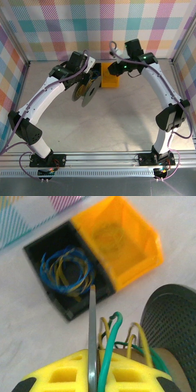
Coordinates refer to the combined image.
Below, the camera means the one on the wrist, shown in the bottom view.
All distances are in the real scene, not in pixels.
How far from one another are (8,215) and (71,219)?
0.177m

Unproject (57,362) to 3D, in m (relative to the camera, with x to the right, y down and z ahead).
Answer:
(-0.018, 0.030, 0.075)

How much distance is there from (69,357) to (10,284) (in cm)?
40.6

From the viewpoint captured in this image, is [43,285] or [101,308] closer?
[43,285]

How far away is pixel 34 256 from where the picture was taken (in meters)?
0.363

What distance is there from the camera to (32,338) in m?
0.377

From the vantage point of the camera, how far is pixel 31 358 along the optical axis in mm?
364

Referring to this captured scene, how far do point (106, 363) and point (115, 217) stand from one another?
16.16 inches

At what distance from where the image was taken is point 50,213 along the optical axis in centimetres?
47.8

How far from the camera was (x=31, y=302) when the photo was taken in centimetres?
40.3

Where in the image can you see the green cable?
[111,338]

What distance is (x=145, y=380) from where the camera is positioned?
0.061 meters

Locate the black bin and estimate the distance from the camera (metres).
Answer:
(41, 251), 0.374 metres

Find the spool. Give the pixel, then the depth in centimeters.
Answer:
(188, 333), 10.9 centimeters

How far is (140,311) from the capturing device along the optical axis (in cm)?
36.7

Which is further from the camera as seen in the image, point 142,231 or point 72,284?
point 72,284

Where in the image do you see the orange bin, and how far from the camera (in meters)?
(140, 255), 0.402 meters

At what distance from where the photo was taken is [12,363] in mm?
366

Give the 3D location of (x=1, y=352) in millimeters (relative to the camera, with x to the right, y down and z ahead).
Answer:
(-217, 132, 375)

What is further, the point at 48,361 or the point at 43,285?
the point at 48,361
